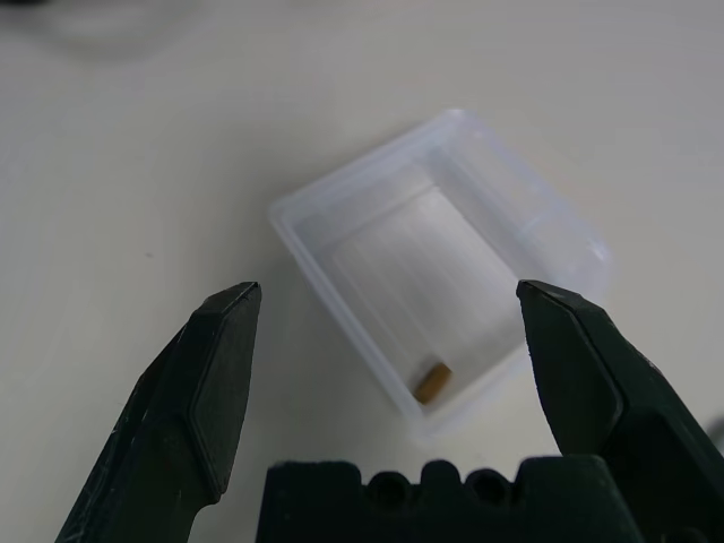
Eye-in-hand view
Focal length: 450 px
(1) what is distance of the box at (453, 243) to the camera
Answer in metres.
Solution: about 0.224 m
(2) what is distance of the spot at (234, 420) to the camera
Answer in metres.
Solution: about 0.099 m
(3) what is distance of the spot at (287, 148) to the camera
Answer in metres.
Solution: about 0.249 m
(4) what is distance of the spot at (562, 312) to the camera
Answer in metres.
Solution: about 0.101 m
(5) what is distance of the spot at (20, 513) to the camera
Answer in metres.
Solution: about 0.164 m
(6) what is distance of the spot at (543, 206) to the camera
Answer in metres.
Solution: about 0.235 m
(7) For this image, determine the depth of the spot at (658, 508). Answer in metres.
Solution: about 0.072 m
